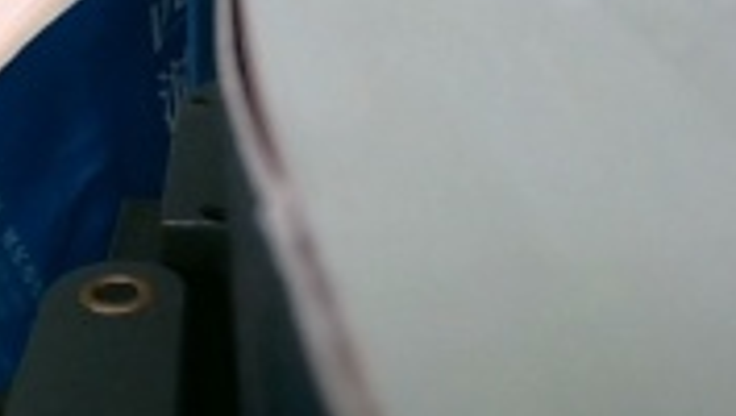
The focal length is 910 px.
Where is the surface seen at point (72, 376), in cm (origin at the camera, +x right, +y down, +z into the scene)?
(-2.3, 1.3, 7.0)

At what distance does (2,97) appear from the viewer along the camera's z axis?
0.202 metres

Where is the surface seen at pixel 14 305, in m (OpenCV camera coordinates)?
(-0.091, 0.025, 0.228)

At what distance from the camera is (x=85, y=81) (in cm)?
23.3

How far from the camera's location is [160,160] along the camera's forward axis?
288 mm

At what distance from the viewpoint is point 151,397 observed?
0.068 m

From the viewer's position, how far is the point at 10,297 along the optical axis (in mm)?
224

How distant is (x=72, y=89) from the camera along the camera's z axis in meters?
0.229

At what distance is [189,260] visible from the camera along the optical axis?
0.090 m

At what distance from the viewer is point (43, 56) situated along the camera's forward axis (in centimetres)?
21.2

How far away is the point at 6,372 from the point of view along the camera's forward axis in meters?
0.229
